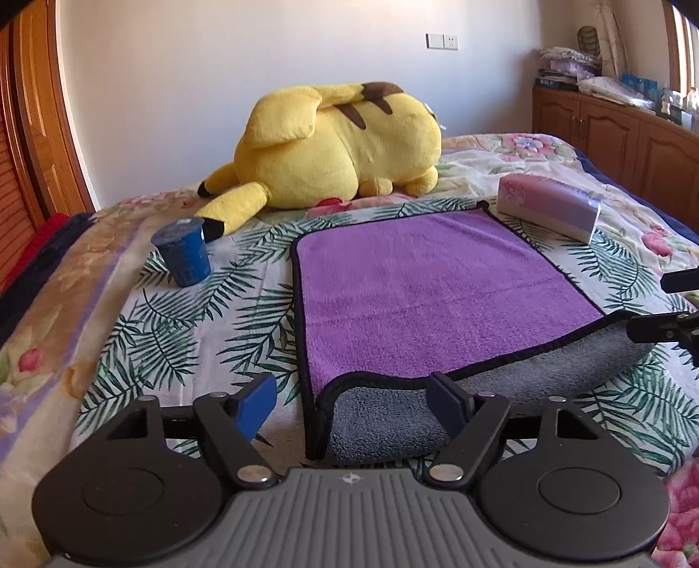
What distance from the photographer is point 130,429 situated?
7.4cm

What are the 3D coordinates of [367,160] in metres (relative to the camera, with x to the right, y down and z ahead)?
(0.024, -0.239, 0.512)

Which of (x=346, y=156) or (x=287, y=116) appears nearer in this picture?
(x=287, y=116)

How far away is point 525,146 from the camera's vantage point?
0.764 m

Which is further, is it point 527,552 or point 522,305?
point 522,305

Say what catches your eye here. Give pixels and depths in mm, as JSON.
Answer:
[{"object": "yellow Pikachu plush", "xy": [337, 149], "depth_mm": 488}, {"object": "leaf-print bedspread", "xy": [184, 332], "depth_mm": 278}, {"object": "blue cup", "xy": [182, 252], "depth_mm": 313}]

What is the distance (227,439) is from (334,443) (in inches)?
3.83

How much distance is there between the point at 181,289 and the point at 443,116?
153.3 centimetres

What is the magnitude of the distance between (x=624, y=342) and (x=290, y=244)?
371mm

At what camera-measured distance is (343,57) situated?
3.763 ft

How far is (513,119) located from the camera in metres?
1.411

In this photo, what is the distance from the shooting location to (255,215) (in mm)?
494

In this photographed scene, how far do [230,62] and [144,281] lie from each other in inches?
50.38

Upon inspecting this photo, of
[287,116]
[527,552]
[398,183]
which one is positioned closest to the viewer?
[527,552]

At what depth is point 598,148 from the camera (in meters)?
1.036

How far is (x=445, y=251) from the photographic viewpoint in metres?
0.342

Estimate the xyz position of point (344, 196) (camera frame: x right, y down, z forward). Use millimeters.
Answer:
(-14, -178, 524)

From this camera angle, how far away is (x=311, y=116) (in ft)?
1.482
